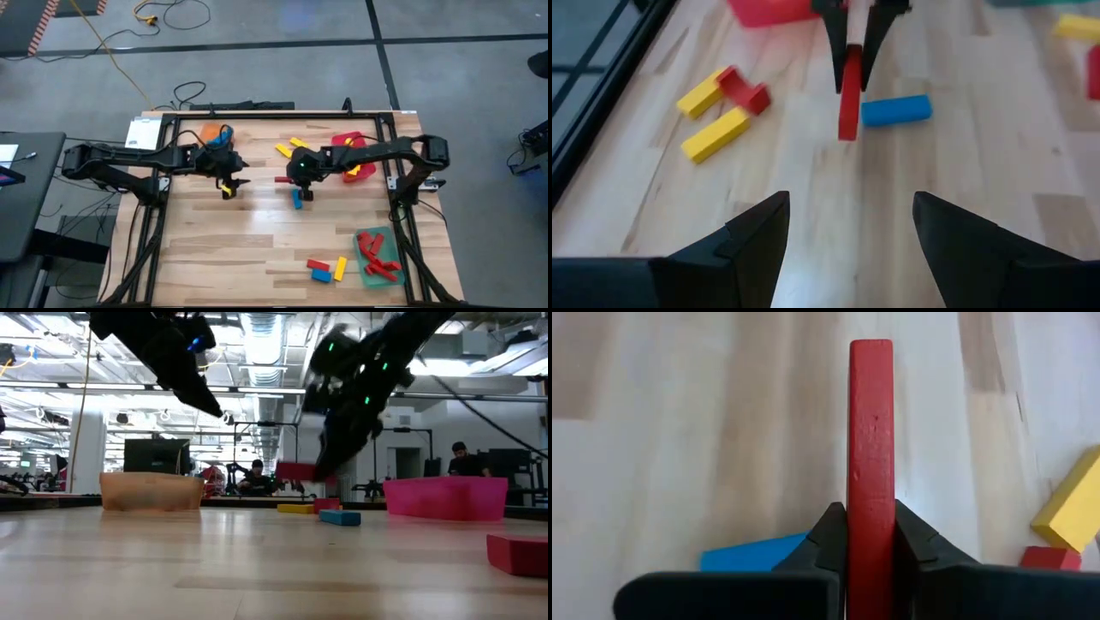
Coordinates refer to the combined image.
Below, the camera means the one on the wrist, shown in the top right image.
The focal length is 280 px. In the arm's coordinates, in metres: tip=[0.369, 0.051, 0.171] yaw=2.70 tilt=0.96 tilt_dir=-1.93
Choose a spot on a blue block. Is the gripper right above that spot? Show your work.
Blue block: pixel (895, 110)
Going straight down, the gripper lands at: (862, 282)
Gap right in the image ≈ 0.049 m
Gap up in the image ≈ 0.169 m
Image right, in the arm's axes = (cos(yaw), sin(yaw)) = (cos(2.70), sin(2.70)) = (-0.904, 0.427)
Image up, in the arm's axes = (-sin(yaw), cos(yaw)) = (-0.427, -0.904)
Move = gap right × image right + gap up × image up = 0.049 × (-0.904, 0.427) + 0.169 × (-0.427, -0.904) = (-0.116, -0.132) m
New position = tip + move = (0.369, 0.051) + (-0.116, -0.132) = (0.253, -0.081) m
Length of the move = √((-0.116)² + (-0.132)²) = 0.176 m
Lined up (within 0.02 m)? 0.176 ≥ 0.02, so no
